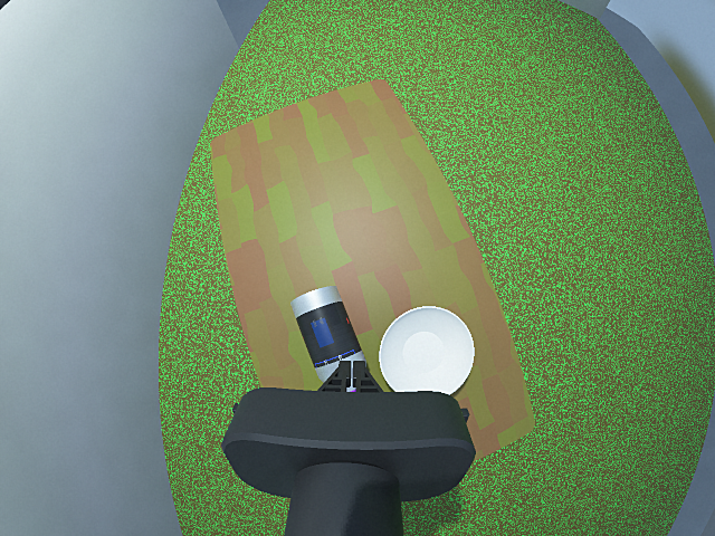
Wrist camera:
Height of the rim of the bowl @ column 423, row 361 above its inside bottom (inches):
0.9
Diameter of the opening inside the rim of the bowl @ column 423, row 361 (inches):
3.3
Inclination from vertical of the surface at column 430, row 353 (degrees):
90
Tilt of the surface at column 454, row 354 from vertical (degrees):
49
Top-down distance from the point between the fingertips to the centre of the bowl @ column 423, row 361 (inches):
2.4
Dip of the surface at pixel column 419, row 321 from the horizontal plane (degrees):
43
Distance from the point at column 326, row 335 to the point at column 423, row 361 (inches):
4.0
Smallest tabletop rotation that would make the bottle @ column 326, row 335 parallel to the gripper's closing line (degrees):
68
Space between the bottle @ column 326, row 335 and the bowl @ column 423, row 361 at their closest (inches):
0.5
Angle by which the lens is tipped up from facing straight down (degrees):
12
